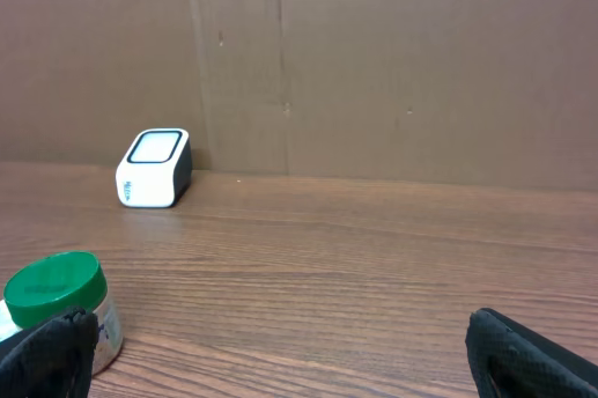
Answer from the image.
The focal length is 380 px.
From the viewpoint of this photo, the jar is 11.0 inches away.
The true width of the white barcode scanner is 4.3 inches.
